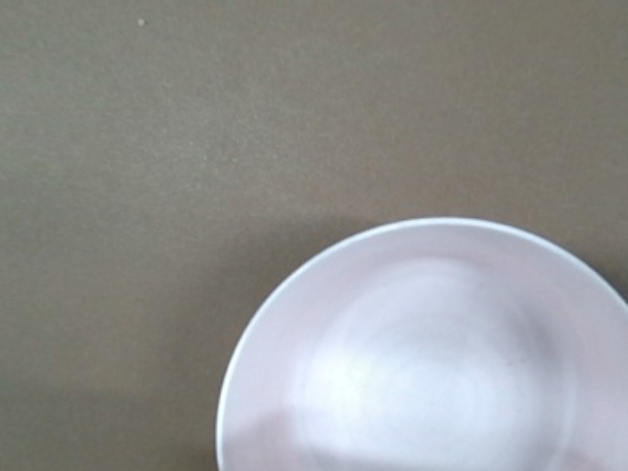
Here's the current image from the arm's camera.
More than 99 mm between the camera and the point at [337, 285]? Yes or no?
yes
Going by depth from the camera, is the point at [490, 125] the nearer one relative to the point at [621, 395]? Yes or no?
no
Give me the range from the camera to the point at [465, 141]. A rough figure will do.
219 mm
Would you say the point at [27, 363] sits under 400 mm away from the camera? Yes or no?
yes
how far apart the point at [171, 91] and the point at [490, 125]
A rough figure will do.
102 mm
